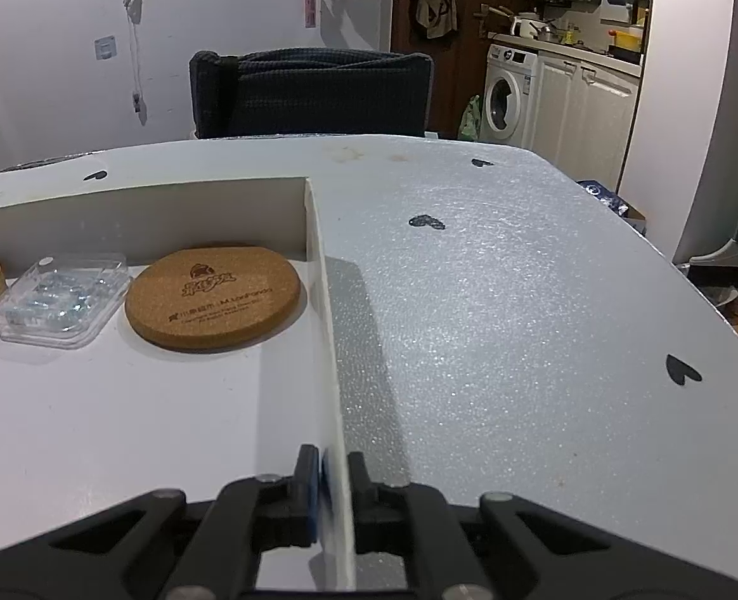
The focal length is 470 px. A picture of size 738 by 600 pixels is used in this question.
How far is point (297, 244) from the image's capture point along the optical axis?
289mm

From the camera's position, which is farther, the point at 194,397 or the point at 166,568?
the point at 194,397

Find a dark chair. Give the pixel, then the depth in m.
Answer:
(308, 94), 0.650 m

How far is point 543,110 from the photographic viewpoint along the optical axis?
7.232 ft

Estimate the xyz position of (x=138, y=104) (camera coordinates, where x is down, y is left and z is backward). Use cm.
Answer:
(-49.8, 55.5, -99.7)

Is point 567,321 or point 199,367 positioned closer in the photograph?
point 199,367

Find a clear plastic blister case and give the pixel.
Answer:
(63, 300)

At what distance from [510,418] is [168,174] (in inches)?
15.42

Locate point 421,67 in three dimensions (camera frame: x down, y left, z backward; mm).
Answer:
(-357, -84, -659)

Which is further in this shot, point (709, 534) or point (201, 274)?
point (201, 274)

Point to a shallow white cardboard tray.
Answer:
(317, 260)

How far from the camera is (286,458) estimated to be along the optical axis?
165 millimetres

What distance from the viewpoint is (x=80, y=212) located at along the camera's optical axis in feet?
0.857

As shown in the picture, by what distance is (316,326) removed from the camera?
0.222 metres

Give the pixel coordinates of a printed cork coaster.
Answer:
[212, 297]

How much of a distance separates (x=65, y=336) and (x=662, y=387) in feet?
1.043

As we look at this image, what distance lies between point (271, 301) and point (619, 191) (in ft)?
6.105

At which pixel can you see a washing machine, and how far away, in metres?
(510, 91), 2.584 metres

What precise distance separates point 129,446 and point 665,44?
6.154ft

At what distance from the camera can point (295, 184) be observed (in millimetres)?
275

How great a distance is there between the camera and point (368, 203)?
0.375m

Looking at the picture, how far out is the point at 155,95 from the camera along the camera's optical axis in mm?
993
